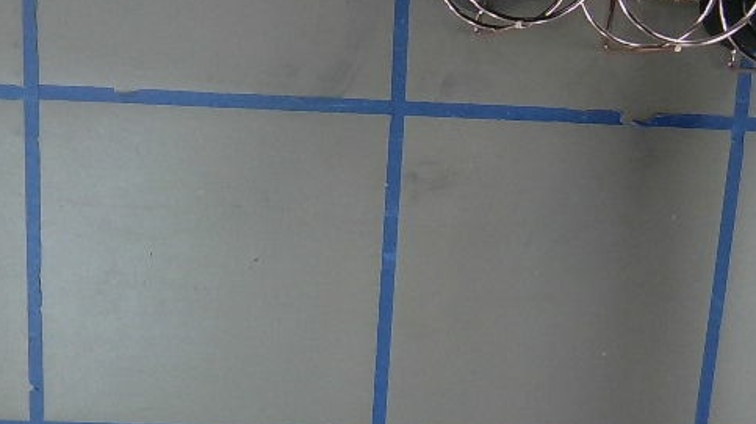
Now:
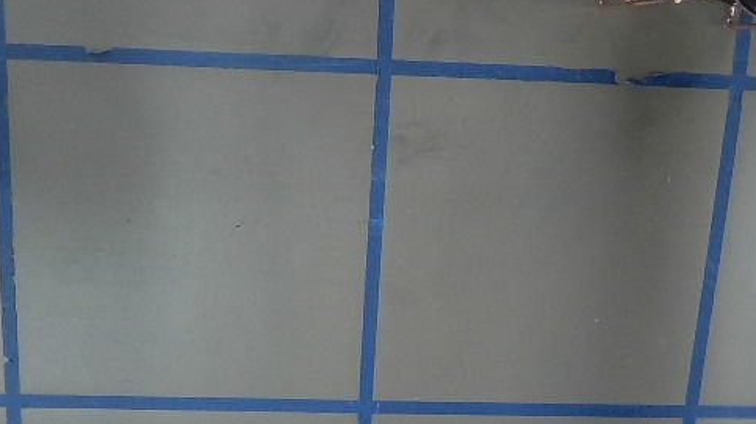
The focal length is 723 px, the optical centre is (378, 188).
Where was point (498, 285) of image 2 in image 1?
[508, 319]
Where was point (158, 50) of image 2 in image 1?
[183, 92]
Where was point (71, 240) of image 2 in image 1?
[96, 272]
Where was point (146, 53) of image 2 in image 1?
[171, 94]
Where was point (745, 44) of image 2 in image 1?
[746, 87]
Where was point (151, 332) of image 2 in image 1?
[170, 362]
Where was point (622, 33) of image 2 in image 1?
[626, 76]
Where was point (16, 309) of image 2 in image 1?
[42, 338]
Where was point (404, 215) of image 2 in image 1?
[417, 249]
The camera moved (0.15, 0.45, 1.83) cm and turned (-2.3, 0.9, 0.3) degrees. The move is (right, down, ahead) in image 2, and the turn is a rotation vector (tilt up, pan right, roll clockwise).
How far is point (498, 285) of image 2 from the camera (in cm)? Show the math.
Same point in image 1: (508, 319)
Lens distortion: small
Without the rotation = (508, 319) rotated by (2.3, -0.9, -0.3) degrees = (496, 288)
Parallax in y = 288 - 285 = 3 px, too small to triangulate
Depth ~ 50.1 cm
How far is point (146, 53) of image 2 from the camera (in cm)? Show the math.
Same point in image 1: (171, 94)
Lens distortion: small
Without the rotation = (171, 94) rotated by (2.3, -0.9, -0.3) degrees = (157, 65)
Parallax in y = 65 - 53 = 12 px
Pixels from centre = 65 - 188 = -123 px
Depth = (focal length * move down - pixels from centre * move ahead) / parallax = (723 * 0.45 - (-123) * 1.83) / 12 = (325.35 - (-225.09)) / 12 = 550.44 / 12 = 45.9 cm
